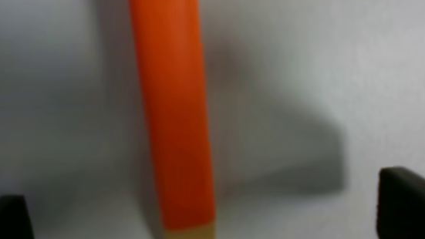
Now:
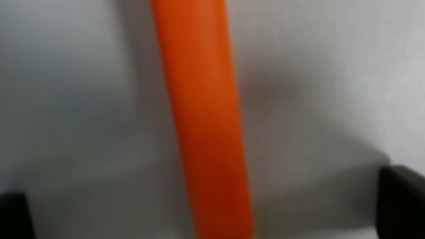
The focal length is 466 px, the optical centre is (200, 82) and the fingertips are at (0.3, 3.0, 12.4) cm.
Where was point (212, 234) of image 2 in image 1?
[179, 219]
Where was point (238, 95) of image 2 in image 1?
[208, 86]
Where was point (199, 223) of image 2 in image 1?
[167, 208]
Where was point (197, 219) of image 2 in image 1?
[165, 204]
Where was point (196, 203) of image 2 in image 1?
[164, 190]
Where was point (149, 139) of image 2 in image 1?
[118, 130]
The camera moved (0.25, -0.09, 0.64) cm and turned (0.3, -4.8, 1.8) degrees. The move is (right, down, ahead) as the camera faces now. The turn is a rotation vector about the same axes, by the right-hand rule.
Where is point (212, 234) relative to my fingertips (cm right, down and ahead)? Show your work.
Same point in image 1: (179, 219)
Lens distortion: small
Corrected for the turn = (179, 219) rotated by (-0.3, 4.8, -1.8) degrees = (222, 222)
Parallax in y = 222 - 234 = -12 px
Pixels from centre = 222 - 82 = 140 px
Depth = (focal length * move down - pixels from centre * move ahead) / parallax = (466 * (-0.09) - 140 * 0.64) / (-12) = (-41.94 - 89.6) / (-12) = -131.54 / (-12) = 11.0 cm
Right of the camera = (x - centre x) * depth / focal length = (212 - 200) * 11.0 / 466 = 0.3 cm
Down from the camera = (y - centre y) * depth / focal length = (234 - 82) * 11.0 / 466 = 3.6 cm
Offset = (right, down, depth) - fingertips = (0.3, 3.6, 11.0) - (0.3, 3.0, 12.4) = (0.0, 0.6, -1.4) cm
Between the fingers? yes
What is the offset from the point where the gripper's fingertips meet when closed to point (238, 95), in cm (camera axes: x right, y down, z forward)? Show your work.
Same point in image 1: (208, 86)
Lens distortion: small
Corrected for the turn = (208, 86) rotated by (-0.3, 4.8, -1.8) degrees = (247, 88)
Parallax in x = 247 - 238 = 9 px, too small to triangulate
Estimated depth: about 11.5 cm
Right of the camera = (x - centre x) * depth / focal length = (238 - 200) * 11.5 / 466 = 0.9 cm
Down from the camera = (y - centre y) * depth / focal length = (95 - 82) * 11.5 / 466 = 0.3 cm
Offset = (right, down, depth) - fingertips = (0.9, 0.3, 11.5) - (0.3, 3.0, 12.4) = (0.6, -2.7, -0.9) cm
Between the fingers? no
